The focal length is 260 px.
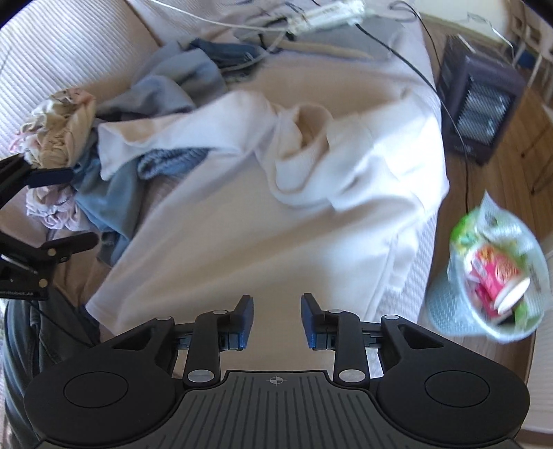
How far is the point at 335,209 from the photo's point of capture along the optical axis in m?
0.262

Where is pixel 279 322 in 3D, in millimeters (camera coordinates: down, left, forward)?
(83, 0, 246)

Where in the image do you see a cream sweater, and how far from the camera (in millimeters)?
[276, 221], 271 millimeters

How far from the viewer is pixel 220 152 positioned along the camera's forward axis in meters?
0.326

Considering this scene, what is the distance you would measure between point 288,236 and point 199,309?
12.2cm

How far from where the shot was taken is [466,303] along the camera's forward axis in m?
0.339

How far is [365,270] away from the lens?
0.837 feet

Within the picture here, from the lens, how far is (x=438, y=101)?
411mm

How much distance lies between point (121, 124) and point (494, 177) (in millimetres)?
1165

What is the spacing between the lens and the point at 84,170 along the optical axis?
36.5 centimetres

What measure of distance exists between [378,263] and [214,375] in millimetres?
232

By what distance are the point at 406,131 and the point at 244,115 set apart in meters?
0.211

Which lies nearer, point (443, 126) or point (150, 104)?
point (150, 104)

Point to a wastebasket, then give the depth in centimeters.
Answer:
(490, 283), 31.4 centimeters

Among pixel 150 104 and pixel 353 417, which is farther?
pixel 150 104

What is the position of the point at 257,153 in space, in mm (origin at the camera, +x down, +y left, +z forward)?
(-108, 27, 317)

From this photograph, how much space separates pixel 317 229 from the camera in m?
0.263

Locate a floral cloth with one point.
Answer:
(58, 124)

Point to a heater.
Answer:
(484, 104)

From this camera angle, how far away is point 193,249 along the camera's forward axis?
285 mm

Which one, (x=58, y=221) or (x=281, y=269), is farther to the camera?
(x=58, y=221)
